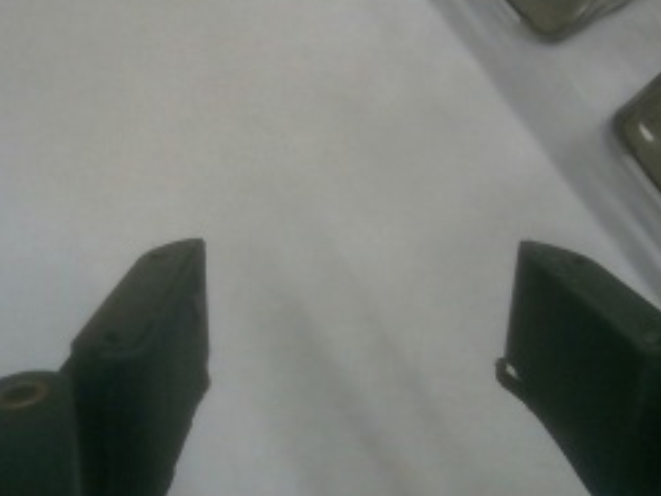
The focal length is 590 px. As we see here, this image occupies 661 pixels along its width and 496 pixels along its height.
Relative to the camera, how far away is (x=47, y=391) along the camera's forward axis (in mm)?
64

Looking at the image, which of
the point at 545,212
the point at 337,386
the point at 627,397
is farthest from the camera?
the point at 545,212

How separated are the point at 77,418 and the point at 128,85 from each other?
5.46 inches

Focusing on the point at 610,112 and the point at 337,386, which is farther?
the point at 610,112

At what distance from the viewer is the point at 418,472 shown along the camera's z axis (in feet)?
0.532

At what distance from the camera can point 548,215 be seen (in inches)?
7.49

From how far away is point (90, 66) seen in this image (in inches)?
7.13

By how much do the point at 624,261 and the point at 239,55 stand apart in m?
0.140

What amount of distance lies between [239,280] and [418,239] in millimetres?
56

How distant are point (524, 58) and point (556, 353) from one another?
148 mm

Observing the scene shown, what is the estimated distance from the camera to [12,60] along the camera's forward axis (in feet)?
0.582

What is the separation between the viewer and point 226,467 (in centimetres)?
15.5

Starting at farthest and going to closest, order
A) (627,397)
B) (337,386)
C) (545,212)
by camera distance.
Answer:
1. (545,212)
2. (337,386)
3. (627,397)

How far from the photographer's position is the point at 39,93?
176 millimetres

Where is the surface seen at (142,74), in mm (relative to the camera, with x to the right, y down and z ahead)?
(-60, -55, 183)

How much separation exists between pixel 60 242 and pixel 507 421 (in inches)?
5.39

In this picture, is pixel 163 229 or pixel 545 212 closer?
pixel 163 229

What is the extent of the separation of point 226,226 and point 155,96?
48 millimetres

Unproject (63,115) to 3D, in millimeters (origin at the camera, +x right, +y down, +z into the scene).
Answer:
(-81, -40, 175)

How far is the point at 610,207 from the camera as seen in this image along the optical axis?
0.638 feet

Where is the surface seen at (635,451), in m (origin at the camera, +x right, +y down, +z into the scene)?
(0.037, 0.025, 0.073)

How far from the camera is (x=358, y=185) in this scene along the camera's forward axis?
183 millimetres

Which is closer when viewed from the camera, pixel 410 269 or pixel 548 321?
pixel 548 321
